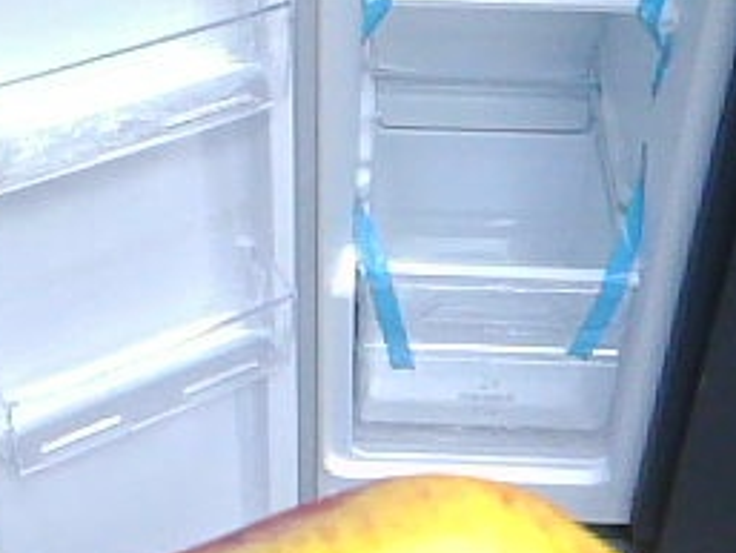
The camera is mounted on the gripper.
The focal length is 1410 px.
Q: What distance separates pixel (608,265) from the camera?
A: 57.9 inches
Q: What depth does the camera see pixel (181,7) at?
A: 42.5 inches
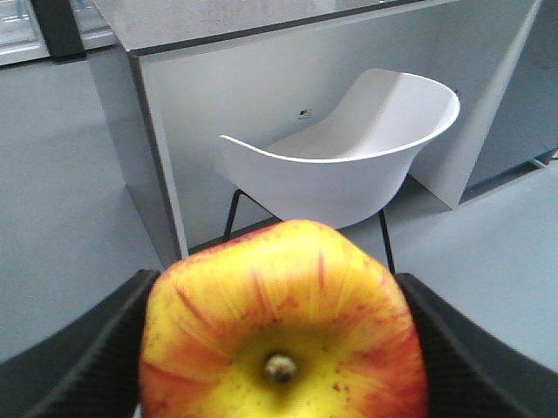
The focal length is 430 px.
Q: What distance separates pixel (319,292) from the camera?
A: 3.7 inches
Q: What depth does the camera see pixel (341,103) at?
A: 53.0 inches
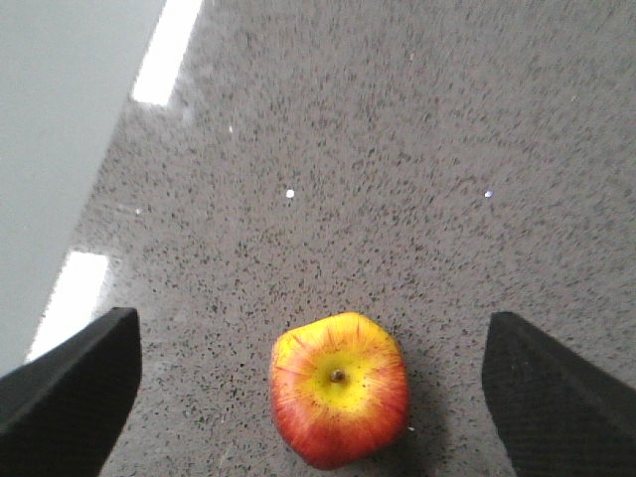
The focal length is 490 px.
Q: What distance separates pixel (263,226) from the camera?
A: 12.4 inches
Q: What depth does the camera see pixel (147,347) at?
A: 11.0 inches
